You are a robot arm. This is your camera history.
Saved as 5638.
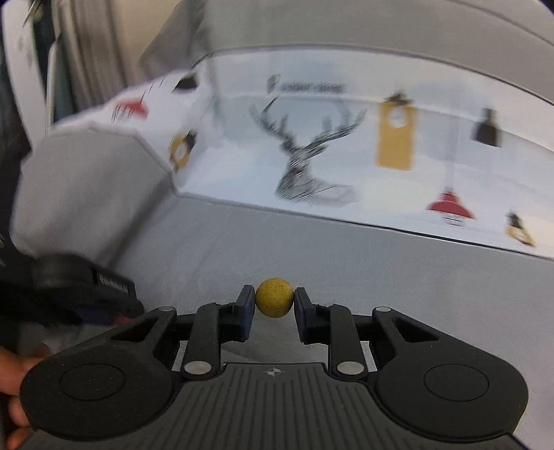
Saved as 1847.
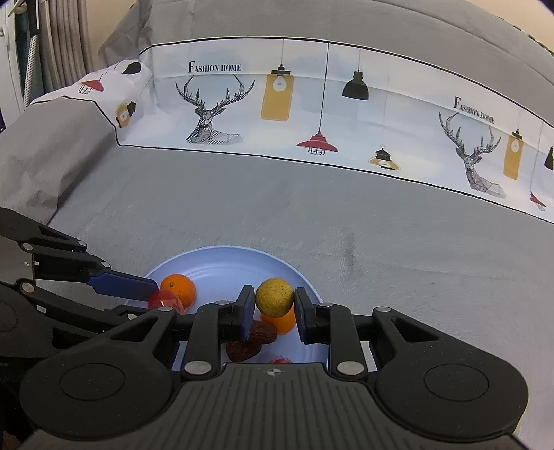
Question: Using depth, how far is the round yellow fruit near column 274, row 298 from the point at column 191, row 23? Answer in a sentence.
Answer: A straight line from the round yellow fruit near column 274, row 298 to the point at column 191, row 23 would be 64.8 cm long.

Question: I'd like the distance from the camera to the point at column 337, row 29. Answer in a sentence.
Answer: The point at column 337, row 29 lies at roughly 42.1 cm from the camera.

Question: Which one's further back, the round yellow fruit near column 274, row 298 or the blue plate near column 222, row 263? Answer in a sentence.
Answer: Comparing the blue plate near column 222, row 263 and the round yellow fruit near column 274, row 298, the more distant object is the blue plate.

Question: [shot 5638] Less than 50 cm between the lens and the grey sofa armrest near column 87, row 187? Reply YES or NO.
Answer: YES

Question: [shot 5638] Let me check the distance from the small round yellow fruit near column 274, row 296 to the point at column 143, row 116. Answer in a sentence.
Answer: From the small round yellow fruit near column 274, row 296 to the point at column 143, row 116 it is 37.2 cm.

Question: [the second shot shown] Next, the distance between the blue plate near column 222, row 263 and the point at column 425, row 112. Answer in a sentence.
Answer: Measured point to point, the blue plate near column 222, row 263 and the point at column 425, row 112 are 53.2 cm apart.

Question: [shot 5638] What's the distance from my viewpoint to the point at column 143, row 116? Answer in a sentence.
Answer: The distance from the camera to the point at column 143, row 116 comes out to 34.9 cm.

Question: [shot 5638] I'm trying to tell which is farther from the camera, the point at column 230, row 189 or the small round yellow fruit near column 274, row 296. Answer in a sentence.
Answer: When the point at column 230, row 189 and the small round yellow fruit near column 274, row 296 are compared by camera distance, the farther is the point at column 230, row 189.

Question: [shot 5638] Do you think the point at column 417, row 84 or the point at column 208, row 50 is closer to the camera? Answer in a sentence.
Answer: In the comparison between the point at column 417, row 84 and the point at column 208, row 50, the closer to the camera is the point at column 417, row 84.

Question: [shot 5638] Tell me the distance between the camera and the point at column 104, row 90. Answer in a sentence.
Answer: The depth of the point at column 104, row 90 is 60.9 cm.

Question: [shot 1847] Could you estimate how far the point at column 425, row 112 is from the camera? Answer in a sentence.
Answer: The depth of the point at column 425, row 112 is 46.3 cm.

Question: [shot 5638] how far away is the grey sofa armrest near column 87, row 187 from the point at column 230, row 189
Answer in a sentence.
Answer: Measured point to point, the point at column 230, row 189 and the grey sofa armrest near column 87, row 187 are 22.7 cm apart.

